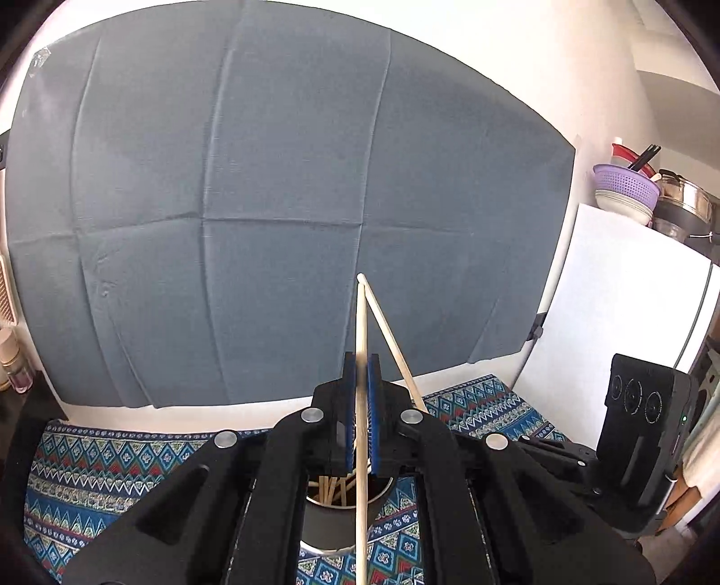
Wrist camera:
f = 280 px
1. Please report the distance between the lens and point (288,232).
336 millimetres.
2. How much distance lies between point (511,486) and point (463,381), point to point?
619 millimetres.
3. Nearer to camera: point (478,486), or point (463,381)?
Point (478,486).
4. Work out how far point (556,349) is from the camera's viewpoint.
682 millimetres.
